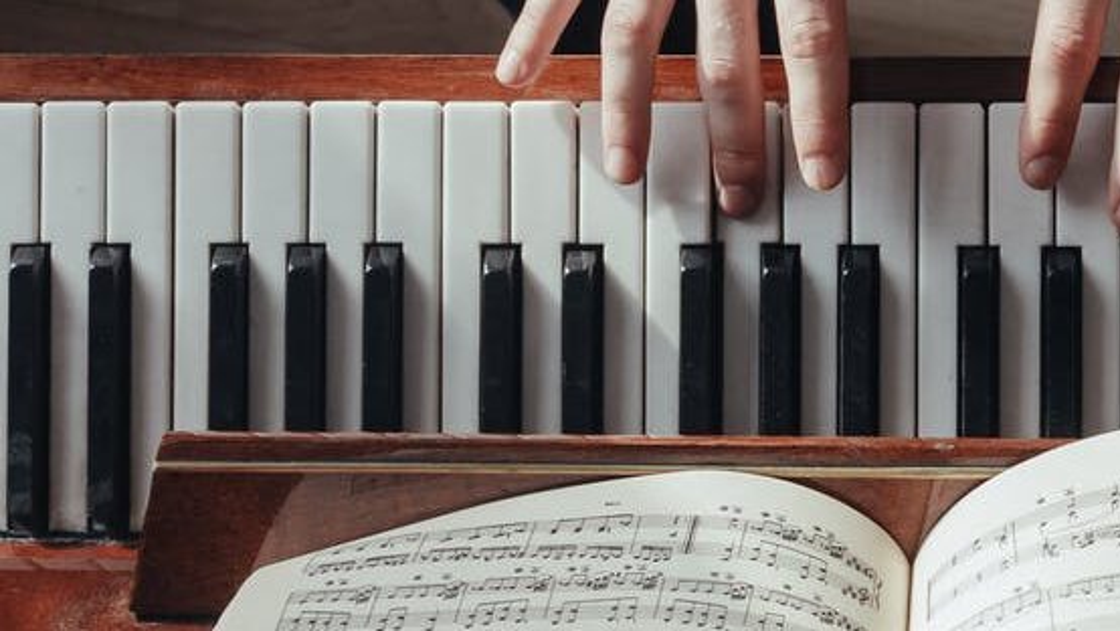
**Question:** how long is the thing, the white piano key at (x=69, y=288)
**Answer:** approximately 145 millimetres

**Question:** Distance, the white piano key at (x=69, y=288) to the black piano key at (x=108, y=389)?
**Answer:** approximately 37 millimetres

**Question:** Let me know the length of the black piano key at (x=108, y=389).
**Answer:** approximately 97 millimetres

**Question:** i need the depth for the black piano key at (x=108, y=389)
**Answer:** approximately 905 millimetres

